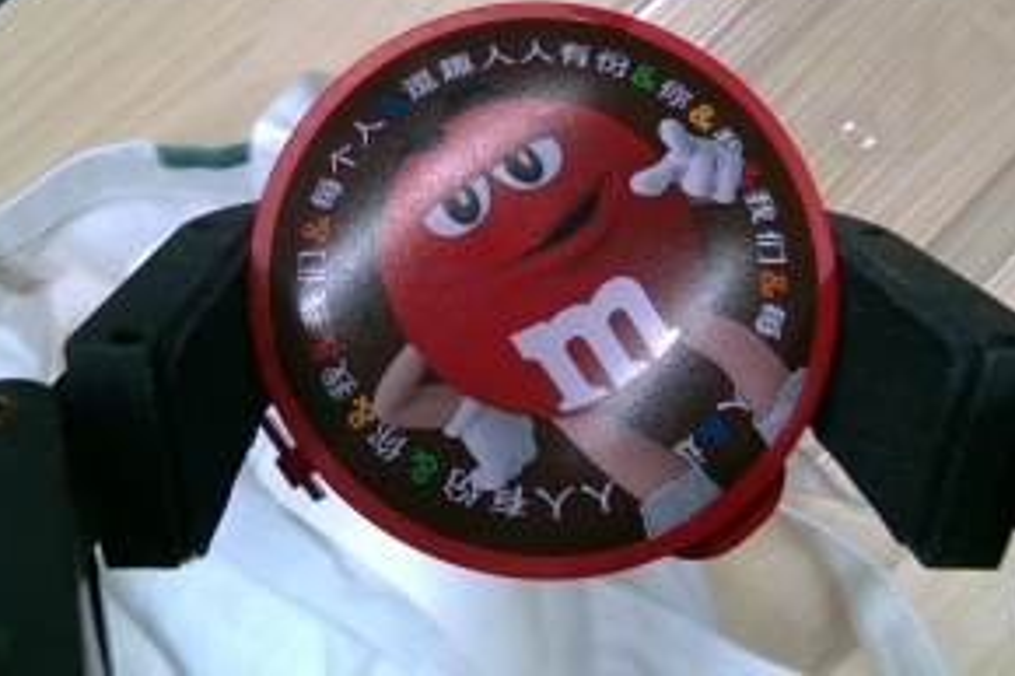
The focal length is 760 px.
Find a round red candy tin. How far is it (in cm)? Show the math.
Location: (544, 257)
Edge pixels: (253, 290), (834, 290)
Size in pixels = 834 - 253 = 581 px
Real size ≈ 5.7 cm
Depth = focal length · real size / size in pixels = 760 · 5.7 / 581 = 7.5 cm
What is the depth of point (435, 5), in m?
0.346
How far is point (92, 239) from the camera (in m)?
0.288
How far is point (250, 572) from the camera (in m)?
0.292
